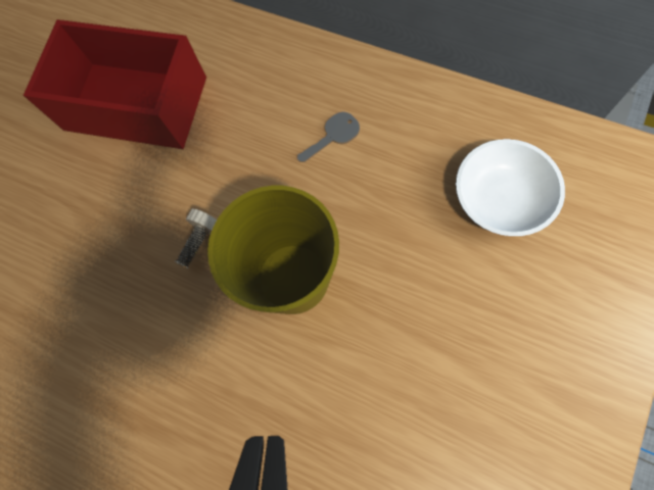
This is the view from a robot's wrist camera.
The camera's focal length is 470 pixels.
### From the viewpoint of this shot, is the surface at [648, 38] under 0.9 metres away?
Yep.

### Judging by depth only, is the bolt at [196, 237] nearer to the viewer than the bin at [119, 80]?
Yep.

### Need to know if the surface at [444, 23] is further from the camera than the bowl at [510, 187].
Yep.

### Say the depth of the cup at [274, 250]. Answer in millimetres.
372

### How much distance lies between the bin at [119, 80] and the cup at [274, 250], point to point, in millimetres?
225

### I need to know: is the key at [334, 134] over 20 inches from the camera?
Nope.

